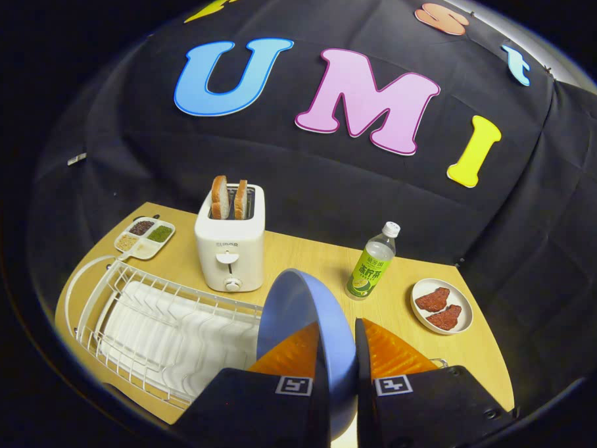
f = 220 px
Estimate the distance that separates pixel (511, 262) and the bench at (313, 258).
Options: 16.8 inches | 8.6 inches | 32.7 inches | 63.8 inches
32.7 inches

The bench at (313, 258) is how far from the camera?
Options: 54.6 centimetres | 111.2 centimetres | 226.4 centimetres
54.6 centimetres

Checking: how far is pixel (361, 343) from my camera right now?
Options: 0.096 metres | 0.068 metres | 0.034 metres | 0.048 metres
0.096 metres

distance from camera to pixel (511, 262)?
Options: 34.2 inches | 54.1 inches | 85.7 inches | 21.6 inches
21.6 inches

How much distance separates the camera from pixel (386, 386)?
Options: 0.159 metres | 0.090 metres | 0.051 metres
0.051 metres

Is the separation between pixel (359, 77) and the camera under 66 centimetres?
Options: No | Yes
Yes

